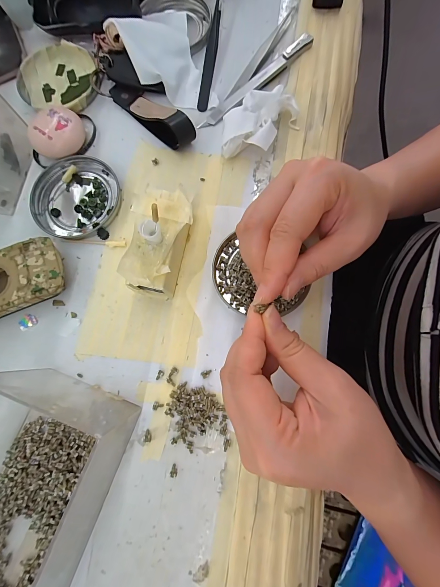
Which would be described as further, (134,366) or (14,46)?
(14,46)

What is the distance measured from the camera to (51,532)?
19.1 cm

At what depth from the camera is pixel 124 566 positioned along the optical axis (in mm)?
195

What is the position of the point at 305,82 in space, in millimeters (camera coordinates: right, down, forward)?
(81, -201, 252)

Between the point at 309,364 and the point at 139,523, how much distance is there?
177 millimetres

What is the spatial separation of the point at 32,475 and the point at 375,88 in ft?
5.099

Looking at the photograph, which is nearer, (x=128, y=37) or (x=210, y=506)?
(x=210, y=506)

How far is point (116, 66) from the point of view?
255 millimetres

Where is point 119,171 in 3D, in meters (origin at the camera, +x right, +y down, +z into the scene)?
(-0.095, -0.115, 0.255)

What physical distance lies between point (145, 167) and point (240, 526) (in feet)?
0.989

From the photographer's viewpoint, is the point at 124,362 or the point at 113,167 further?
the point at 113,167

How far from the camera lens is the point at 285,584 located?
182mm

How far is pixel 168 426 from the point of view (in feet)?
0.690

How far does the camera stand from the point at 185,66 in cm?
26.6

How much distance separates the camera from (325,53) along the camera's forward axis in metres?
0.260

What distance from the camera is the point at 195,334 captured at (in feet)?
0.727

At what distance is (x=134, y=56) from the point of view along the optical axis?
24.9 centimetres

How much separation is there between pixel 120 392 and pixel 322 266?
17.9 cm

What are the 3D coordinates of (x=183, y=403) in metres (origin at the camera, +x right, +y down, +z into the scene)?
(-0.028, 0.083, 0.206)

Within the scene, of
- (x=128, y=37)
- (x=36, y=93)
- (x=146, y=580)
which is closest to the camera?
(x=146, y=580)

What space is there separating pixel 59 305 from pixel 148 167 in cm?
14.8

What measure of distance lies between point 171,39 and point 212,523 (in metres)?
0.423

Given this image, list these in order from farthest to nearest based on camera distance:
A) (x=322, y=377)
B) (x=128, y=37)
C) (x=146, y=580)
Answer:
(x=128, y=37) → (x=146, y=580) → (x=322, y=377)
